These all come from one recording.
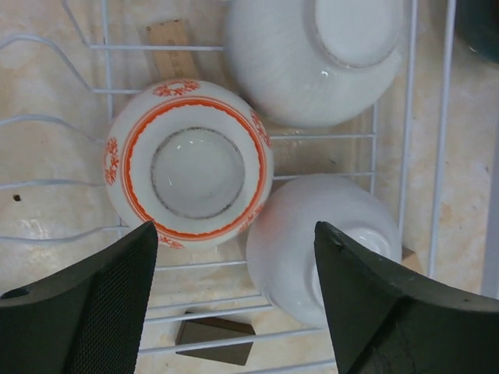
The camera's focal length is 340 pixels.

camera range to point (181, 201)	16.9 cm
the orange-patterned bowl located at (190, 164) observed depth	16.7 cm
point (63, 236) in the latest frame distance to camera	24.2 cm
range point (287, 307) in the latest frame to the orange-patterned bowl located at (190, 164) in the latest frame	11.7 cm
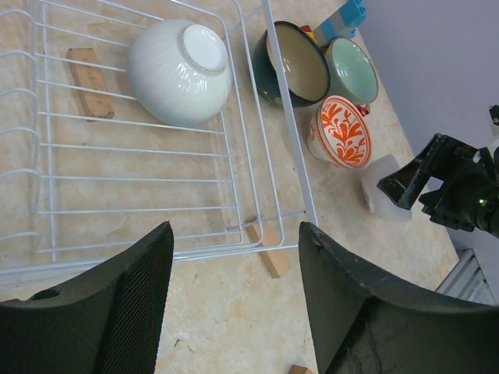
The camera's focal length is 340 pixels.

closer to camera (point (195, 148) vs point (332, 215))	point (195, 148)
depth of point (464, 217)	40.6 cm
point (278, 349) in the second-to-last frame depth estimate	29.7 cm
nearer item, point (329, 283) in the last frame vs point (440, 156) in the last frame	point (329, 283) in the last frame
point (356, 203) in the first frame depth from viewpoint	21.7 cm
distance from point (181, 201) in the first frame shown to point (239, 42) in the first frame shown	10.2 cm
